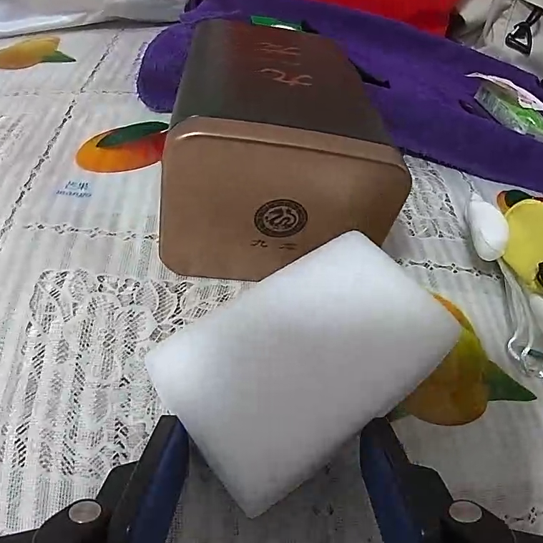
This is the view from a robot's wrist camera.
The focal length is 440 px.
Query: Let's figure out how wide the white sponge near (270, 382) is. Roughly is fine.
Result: roughly 5 cm
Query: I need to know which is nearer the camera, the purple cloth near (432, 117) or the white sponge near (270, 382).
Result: the white sponge
